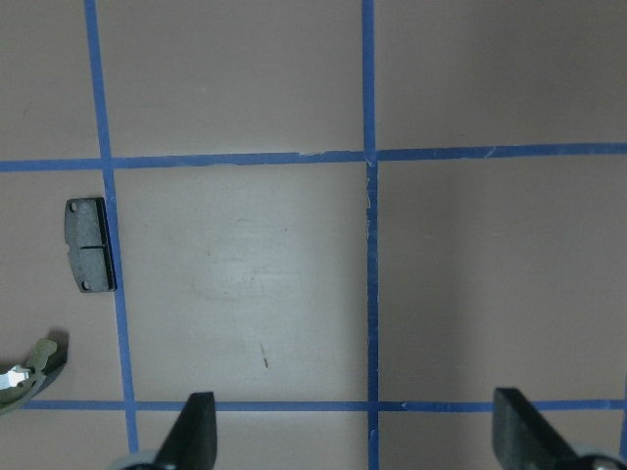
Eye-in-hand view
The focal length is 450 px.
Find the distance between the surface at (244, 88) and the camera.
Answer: Maybe 39.8 cm.
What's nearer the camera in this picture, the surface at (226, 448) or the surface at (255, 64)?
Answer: The surface at (255, 64) is closer to the camera.
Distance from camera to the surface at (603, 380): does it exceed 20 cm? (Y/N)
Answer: Y
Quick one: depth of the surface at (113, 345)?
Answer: The depth is 44.3 cm.
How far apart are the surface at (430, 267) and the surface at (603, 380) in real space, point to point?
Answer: About 19.7 cm apart.
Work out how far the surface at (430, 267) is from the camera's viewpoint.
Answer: The depth is 41.6 cm.
